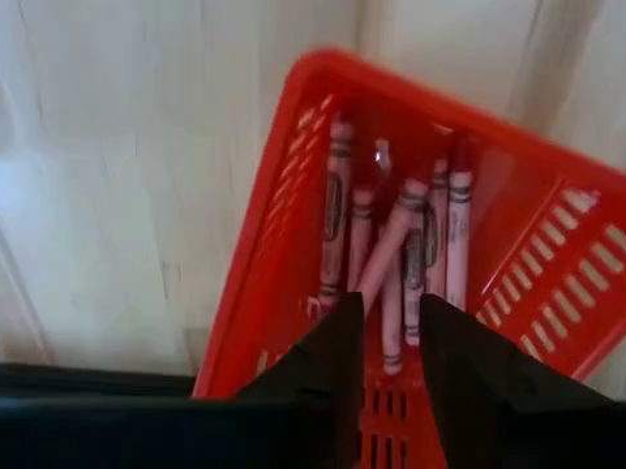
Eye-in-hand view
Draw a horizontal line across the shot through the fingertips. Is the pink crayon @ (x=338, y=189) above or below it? The pink crayon @ (x=338, y=189) appears above the fingertips in the shot.
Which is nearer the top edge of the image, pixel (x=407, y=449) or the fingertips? The fingertips are nearer the top of the image than pixel (x=407, y=449).
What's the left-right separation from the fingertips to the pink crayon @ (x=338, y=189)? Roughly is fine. Close to 16 mm to the left.
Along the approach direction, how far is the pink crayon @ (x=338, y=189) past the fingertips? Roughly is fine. Approximately 50 mm.
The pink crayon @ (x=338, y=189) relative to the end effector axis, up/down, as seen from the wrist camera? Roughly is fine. Roughly 21 mm up.
